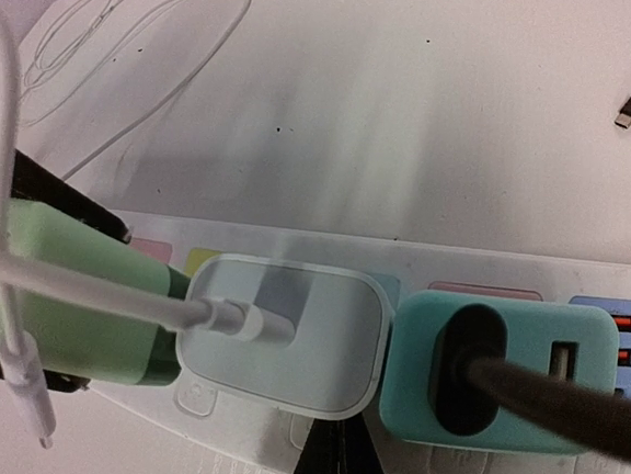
If the two vertical halves of the frame changed places, would the teal charger at (529, 341) be found to the left of the centre line?
(A) yes (B) no
A
If I'm looking into the lens and want the teal charger at (529, 341) moved next to the white charger at (287, 336), do I move it to my right or left?
(A) left (B) right
B
